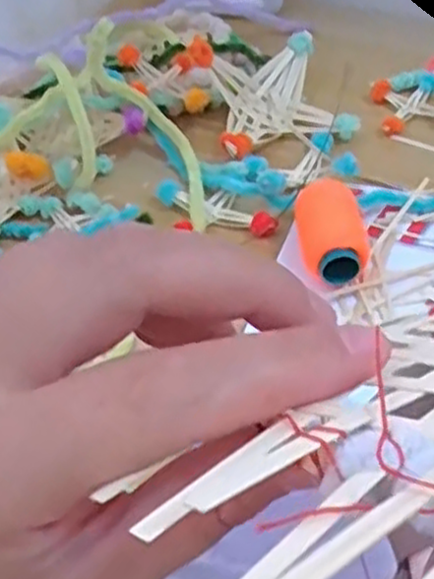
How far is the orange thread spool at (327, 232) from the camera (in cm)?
35.9
